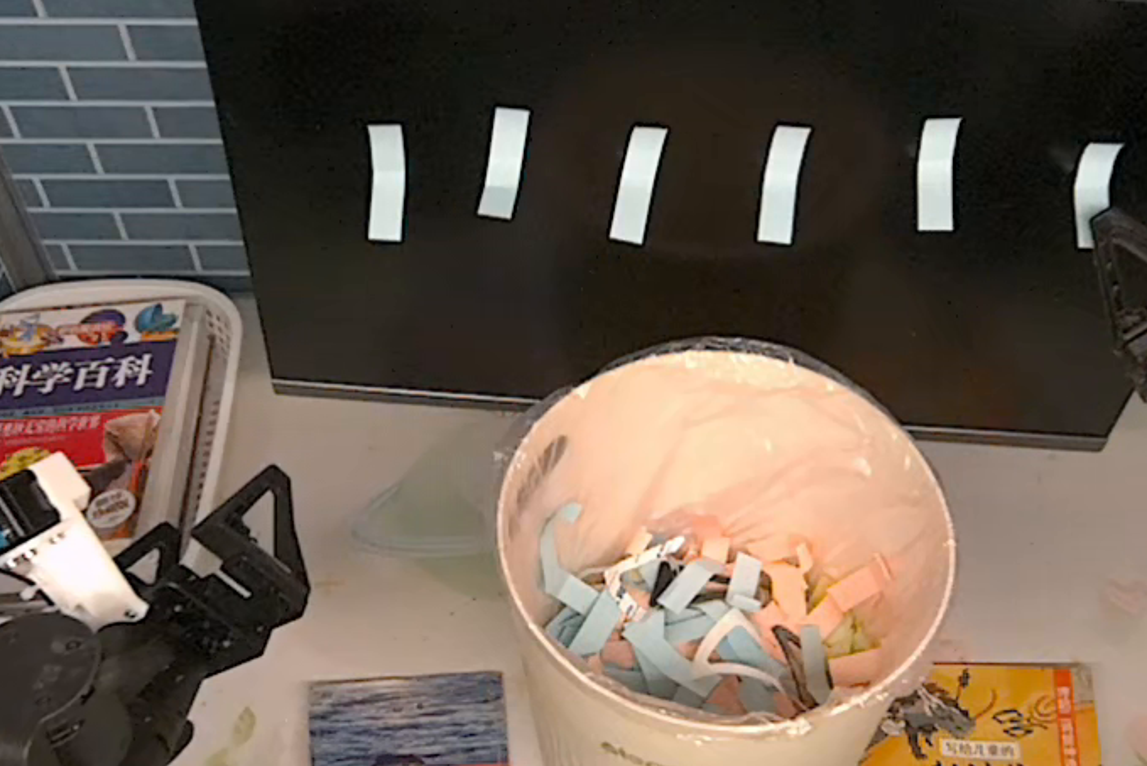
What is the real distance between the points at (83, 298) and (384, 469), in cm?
31.0
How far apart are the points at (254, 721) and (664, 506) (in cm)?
35.7
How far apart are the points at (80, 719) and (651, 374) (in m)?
0.402
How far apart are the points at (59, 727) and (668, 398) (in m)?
0.416
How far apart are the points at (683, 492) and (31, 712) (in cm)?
47.8
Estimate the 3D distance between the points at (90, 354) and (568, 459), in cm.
46.6
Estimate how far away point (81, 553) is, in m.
0.601
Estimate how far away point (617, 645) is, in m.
0.855
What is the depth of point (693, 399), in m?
0.794
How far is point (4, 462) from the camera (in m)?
0.958
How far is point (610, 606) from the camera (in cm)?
86.5
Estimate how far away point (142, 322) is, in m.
1.047
